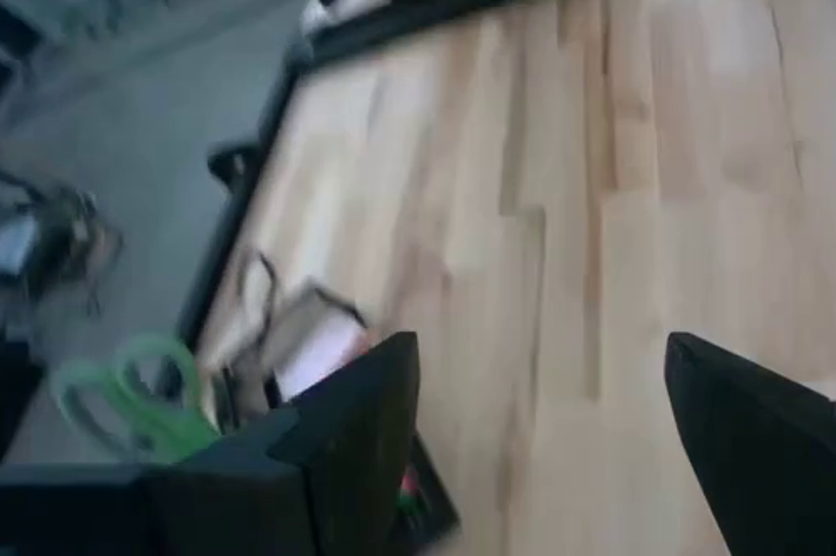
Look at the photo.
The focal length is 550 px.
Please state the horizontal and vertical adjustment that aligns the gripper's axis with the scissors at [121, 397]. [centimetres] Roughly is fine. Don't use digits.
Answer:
twenty-three centimetres left and thirteen centimetres down
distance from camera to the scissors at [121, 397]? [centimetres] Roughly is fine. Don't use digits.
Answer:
thirty-one centimetres
